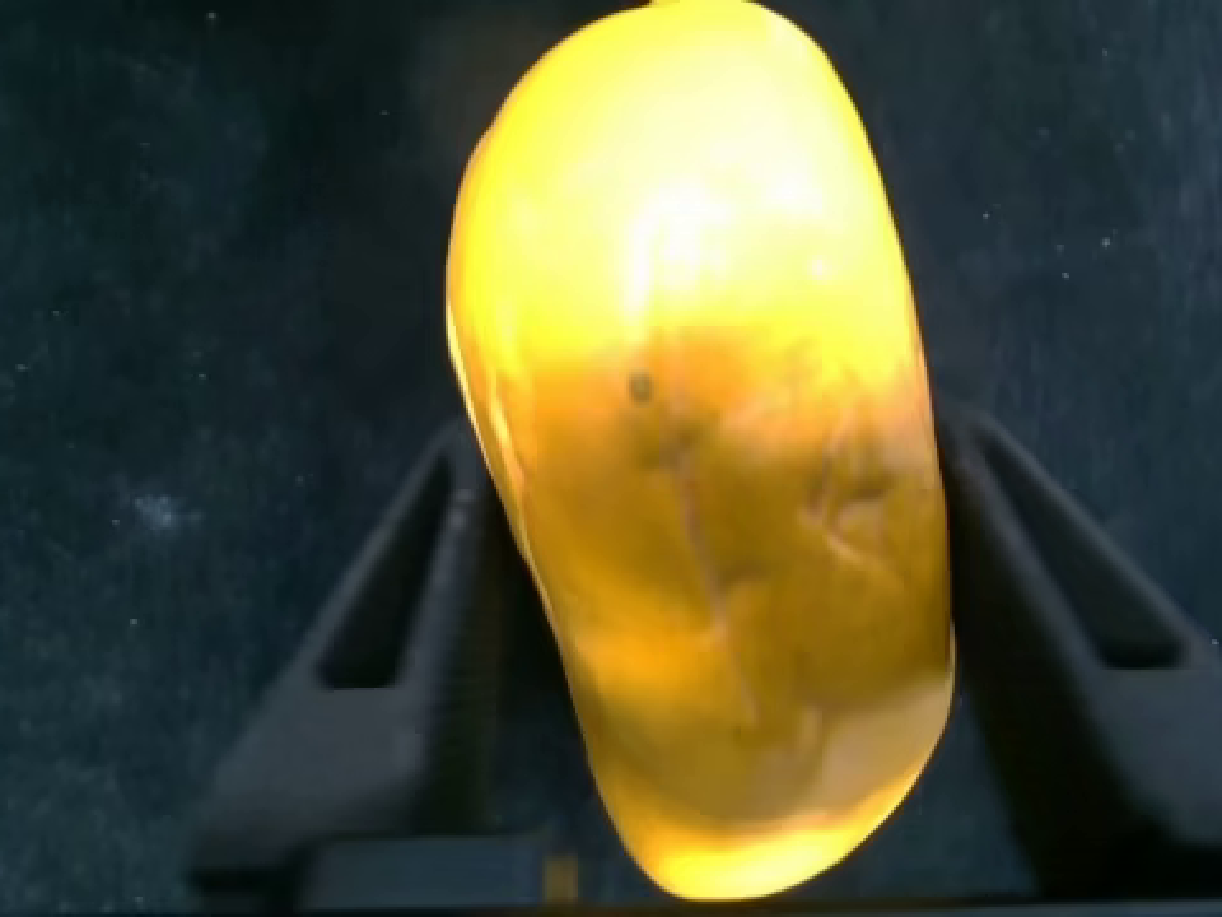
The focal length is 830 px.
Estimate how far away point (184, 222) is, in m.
0.106
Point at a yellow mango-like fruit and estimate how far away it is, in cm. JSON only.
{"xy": [686, 329], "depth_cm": 7.3}
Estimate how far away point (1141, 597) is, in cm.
7.8
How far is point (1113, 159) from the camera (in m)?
0.176
